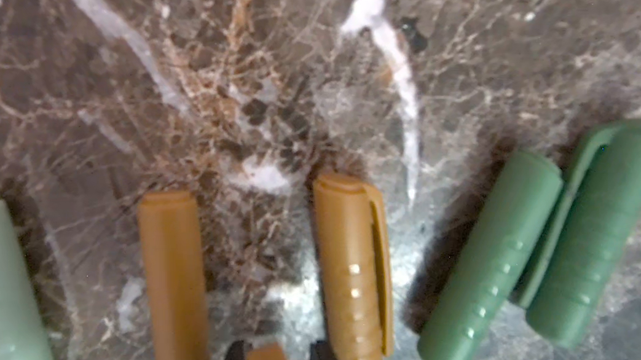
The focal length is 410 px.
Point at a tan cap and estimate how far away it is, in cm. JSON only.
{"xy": [176, 306], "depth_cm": 8.9}
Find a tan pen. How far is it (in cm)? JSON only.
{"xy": [348, 201], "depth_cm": 9.2}
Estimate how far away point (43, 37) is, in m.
0.09
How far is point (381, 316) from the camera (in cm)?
10.9
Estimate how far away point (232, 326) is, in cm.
11.2
